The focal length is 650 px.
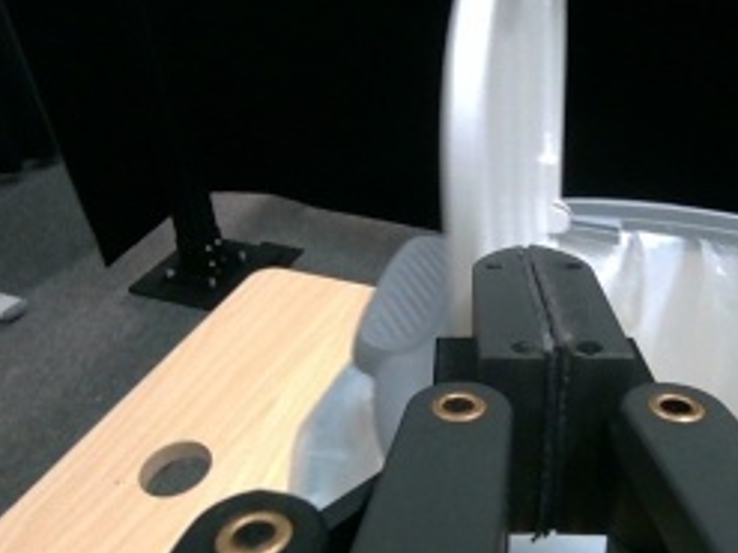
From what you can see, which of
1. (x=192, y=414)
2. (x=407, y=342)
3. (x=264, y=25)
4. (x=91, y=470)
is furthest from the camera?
(x=264, y=25)

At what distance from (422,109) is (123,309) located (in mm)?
951

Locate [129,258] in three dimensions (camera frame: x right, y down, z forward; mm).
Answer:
(-678, -54, 1997)

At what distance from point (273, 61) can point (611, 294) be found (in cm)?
140.9

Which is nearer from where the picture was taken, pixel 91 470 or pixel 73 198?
pixel 91 470

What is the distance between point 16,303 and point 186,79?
0.718m

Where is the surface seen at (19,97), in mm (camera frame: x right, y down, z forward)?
(-1214, -635, 2470)

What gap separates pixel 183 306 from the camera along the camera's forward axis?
1787mm

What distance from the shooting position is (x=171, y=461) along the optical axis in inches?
20.06

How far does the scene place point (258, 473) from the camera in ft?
1.611

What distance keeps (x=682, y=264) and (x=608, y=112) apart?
1039 mm

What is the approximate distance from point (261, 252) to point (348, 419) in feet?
5.680

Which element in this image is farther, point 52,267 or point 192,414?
point 52,267

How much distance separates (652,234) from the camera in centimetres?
27.3

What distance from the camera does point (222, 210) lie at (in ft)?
6.975

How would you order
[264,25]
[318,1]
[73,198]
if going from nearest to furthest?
[318,1] < [264,25] < [73,198]

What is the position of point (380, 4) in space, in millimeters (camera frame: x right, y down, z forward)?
(27, -563, 1337)

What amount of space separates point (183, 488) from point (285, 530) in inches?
18.26

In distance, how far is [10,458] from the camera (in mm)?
1408

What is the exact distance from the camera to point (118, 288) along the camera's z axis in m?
1.881

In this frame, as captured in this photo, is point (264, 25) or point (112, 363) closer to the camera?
point (264, 25)

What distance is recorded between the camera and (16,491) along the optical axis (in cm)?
134.2

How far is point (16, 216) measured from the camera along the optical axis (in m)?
2.272
